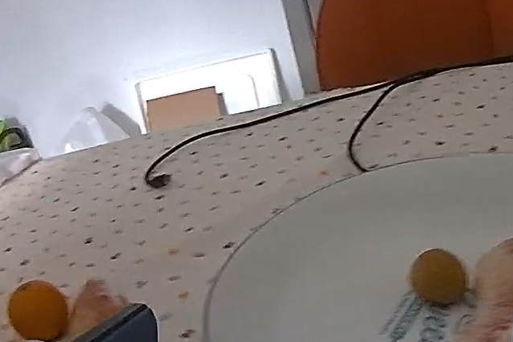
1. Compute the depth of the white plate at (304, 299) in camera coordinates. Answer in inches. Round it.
11
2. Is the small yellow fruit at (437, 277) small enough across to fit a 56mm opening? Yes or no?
Yes
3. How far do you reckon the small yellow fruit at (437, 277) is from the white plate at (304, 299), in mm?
67
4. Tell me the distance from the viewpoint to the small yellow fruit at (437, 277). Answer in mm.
268
